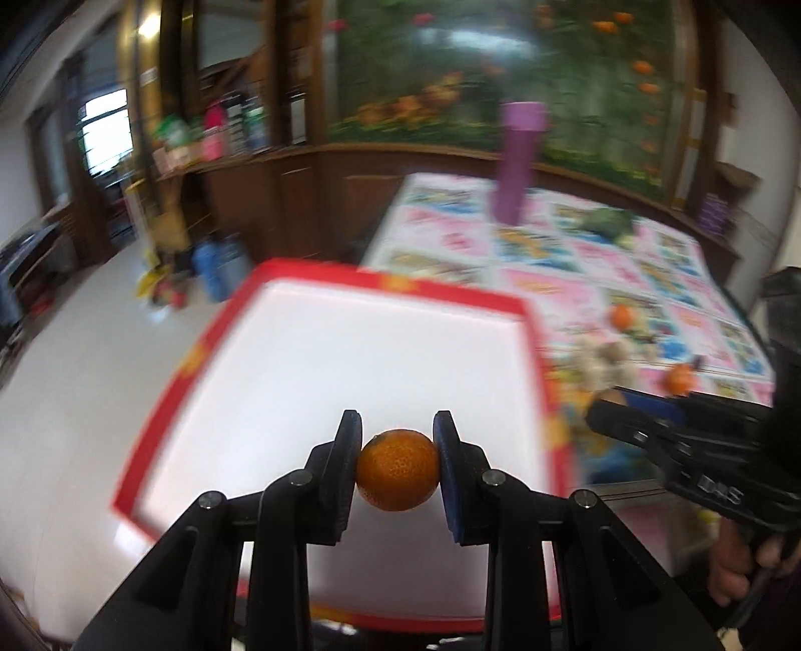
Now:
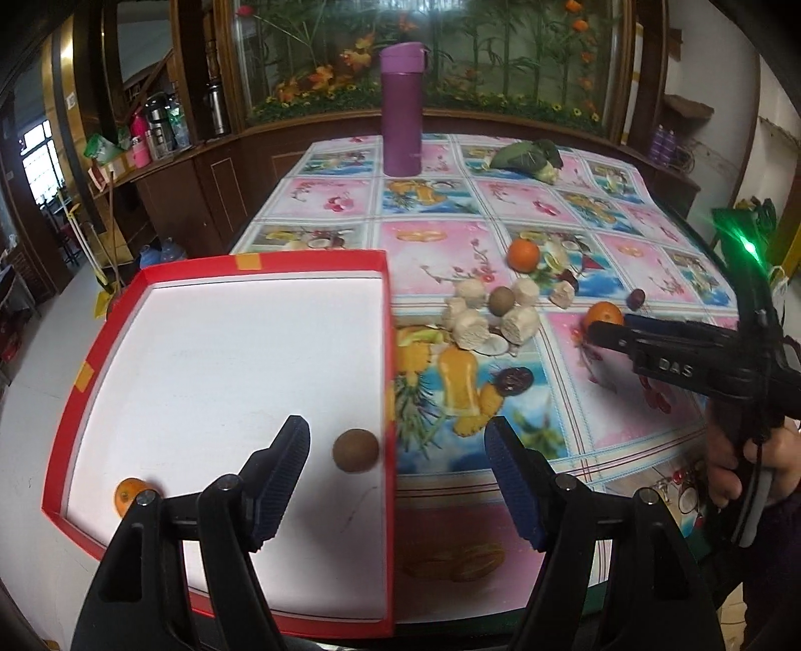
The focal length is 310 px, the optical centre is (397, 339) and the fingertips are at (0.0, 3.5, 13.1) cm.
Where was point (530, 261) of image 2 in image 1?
[624, 323]
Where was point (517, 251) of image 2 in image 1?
[616, 314]
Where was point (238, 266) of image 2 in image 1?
[385, 284]
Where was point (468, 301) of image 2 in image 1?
[587, 351]
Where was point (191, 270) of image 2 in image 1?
[325, 277]
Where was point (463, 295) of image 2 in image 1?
[585, 345]
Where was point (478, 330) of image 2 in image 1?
[600, 376]
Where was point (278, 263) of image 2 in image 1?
[427, 290]
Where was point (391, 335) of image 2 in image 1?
[541, 373]
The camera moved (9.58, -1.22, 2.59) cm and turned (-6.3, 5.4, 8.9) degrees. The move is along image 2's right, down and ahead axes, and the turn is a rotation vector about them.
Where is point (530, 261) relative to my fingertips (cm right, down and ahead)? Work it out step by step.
Same point in image 1: (624, 323)
Lens distortion: too large to triangulate
Estimated depth ≈ 26.6 cm
Right of the camera ≈ 12.6 cm
Down from the camera ≈ -7.4 cm
Offset = (right, down, depth) − fingertips = (12.6, -7.4, 26.6) − (0.0, 3.5, 13.1) = (12.6, -10.9, 13.5) cm
Between the fingers? no
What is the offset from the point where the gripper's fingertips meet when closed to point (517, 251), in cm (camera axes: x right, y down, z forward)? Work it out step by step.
Same point in image 1: (616, 314)
Lens distortion: too large to triangulate
Estimated depth ≈ 26.8 cm
Right of the camera ≈ 11.4 cm
Down from the camera ≈ -8.3 cm
Offset = (right, down, depth) − fingertips = (11.4, -8.3, 26.8) − (0.0, 3.5, 13.1) = (11.4, -11.8, 13.7) cm
Between the fingers? no
